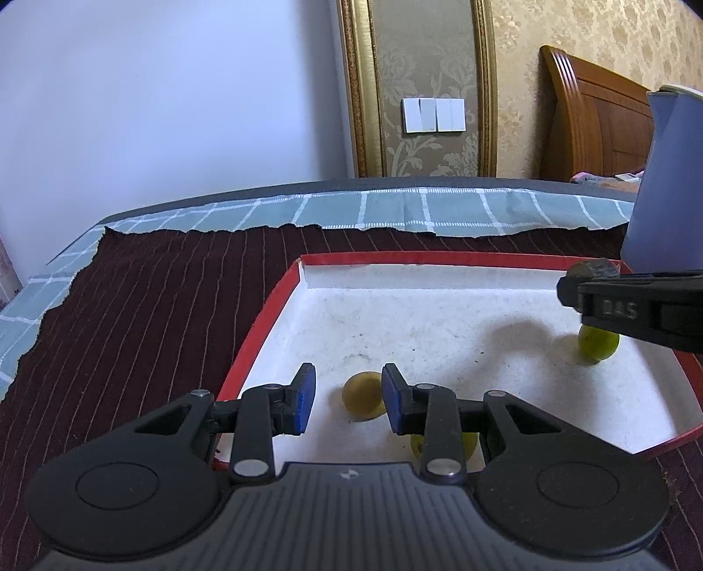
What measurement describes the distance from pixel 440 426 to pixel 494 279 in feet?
0.732

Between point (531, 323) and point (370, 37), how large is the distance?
696 millimetres

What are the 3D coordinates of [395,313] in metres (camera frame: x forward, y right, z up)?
(0.263, 0.038, -0.017)

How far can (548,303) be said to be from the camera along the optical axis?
0.250 m

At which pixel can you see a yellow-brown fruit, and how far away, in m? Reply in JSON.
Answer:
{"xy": [361, 395], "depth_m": 0.179}

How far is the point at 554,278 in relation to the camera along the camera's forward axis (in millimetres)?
259

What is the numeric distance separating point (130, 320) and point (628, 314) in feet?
1.307

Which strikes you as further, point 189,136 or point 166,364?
point 189,136

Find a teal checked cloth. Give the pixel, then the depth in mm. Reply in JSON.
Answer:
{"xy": [396, 211], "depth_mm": 443}

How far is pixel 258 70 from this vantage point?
2.179 feet

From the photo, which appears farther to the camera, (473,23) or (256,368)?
(473,23)

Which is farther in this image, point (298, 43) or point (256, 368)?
point (298, 43)

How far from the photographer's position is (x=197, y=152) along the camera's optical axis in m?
0.748

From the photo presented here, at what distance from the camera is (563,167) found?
801mm

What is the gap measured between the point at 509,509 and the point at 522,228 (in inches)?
16.00

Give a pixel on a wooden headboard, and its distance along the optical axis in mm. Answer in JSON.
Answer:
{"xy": [593, 128], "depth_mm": 734}

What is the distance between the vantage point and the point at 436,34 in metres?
0.608

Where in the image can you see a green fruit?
[470,444]

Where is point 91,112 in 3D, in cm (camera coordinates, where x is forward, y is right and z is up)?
(59.9, -70.9, 49.6)

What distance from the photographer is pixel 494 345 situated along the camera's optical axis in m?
0.223

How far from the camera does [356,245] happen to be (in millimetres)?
367
